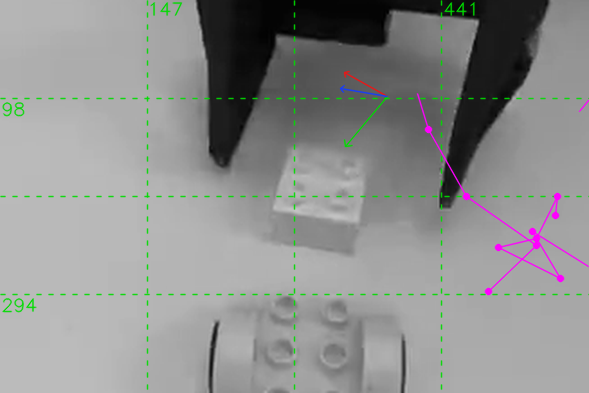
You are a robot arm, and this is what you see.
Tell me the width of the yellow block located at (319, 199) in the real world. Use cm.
3.3

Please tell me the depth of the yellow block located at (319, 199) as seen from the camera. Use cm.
26.1

